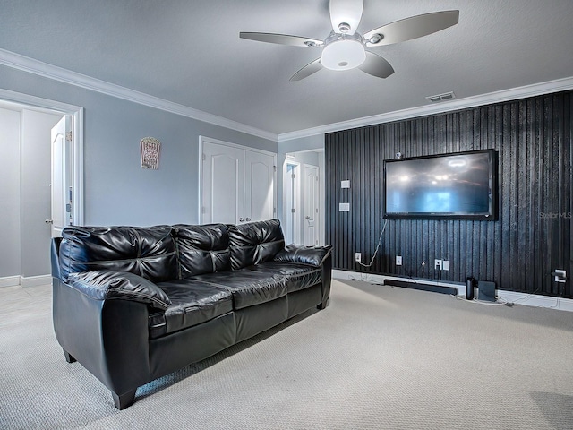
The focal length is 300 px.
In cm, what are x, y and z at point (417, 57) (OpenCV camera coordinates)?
(124, -148, 288)

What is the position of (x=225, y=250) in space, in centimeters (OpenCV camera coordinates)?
(-62, 36, 308)

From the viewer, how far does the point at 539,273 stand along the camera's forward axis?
3510 millimetres

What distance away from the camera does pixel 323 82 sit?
11.3ft

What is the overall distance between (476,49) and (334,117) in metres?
2.26

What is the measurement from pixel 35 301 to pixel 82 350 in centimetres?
254

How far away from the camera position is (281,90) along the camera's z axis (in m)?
3.68

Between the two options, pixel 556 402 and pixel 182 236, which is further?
pixel 182 236

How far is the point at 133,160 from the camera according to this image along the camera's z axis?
12.6 ft

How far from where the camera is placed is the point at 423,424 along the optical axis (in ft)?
4.93

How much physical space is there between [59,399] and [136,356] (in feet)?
1.75

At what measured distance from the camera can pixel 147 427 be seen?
1471mm

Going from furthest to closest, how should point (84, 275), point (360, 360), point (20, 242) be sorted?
point (20, 242)
point (360, 360)
point (84, 275)

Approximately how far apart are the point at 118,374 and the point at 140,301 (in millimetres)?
372

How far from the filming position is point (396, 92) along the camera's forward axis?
3740 millimetres

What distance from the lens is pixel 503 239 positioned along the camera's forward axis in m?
3.71

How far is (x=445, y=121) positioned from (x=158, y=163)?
392 cm

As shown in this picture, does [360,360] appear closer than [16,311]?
Yes

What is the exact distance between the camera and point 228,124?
197 inches

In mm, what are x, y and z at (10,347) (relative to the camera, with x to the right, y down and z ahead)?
(-2133, 1020, 2352)

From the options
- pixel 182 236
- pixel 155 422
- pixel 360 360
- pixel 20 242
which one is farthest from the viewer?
pixel 20 242

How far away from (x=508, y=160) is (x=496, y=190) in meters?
0.37

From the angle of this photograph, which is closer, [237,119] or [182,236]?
[182,236]
